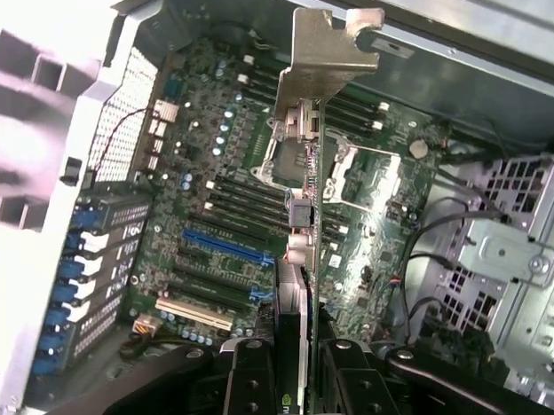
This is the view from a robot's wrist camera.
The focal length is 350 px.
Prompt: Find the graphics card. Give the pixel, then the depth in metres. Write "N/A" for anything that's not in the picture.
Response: (305, 216), 0.135 m

